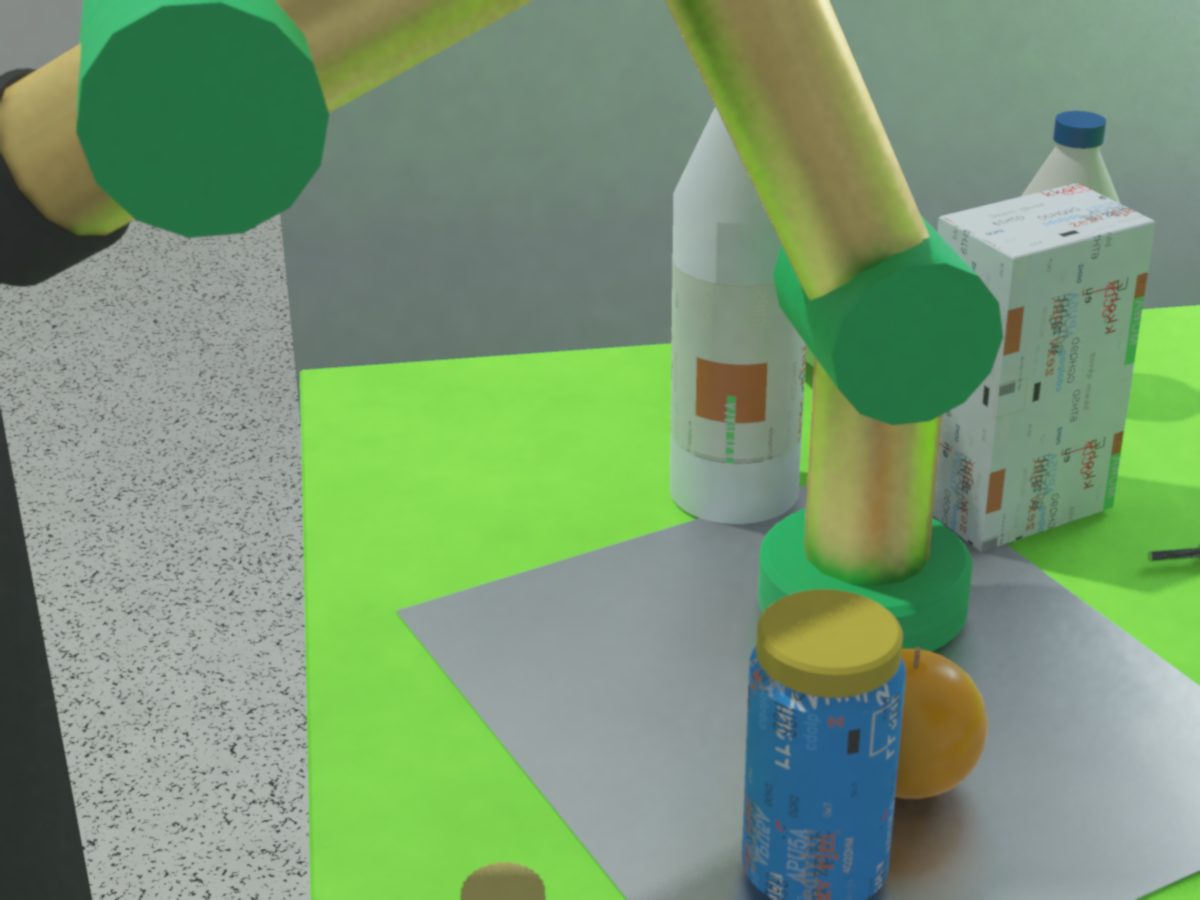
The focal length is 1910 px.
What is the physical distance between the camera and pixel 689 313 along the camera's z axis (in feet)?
3.43

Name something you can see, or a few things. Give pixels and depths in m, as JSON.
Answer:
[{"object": "jar", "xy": [822, 746], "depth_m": 0.773}, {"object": "bolt", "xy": [1174, 554], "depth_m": 1.057}]

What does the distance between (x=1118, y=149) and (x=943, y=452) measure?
0.52 m

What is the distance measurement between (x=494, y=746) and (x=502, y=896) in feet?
0.45

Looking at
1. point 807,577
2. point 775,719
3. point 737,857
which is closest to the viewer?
point 775,719

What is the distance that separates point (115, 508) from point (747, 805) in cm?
197.1

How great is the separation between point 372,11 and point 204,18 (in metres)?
0.08

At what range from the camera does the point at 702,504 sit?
109.7 centimetres

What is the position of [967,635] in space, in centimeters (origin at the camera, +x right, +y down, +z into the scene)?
(19.2, 9.7, 100.0)

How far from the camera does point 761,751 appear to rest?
79.3 centimetres

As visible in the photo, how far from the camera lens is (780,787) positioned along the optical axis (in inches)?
31.18

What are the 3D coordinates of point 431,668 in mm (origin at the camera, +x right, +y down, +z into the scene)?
(-87, 112, 982)

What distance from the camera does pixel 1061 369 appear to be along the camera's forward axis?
103.4 centimetres

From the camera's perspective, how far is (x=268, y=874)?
201.1cm

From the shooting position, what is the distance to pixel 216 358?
304.0 cm

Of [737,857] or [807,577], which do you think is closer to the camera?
[737,857]

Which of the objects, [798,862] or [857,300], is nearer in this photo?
[798,862]

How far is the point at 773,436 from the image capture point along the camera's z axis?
1.07 m
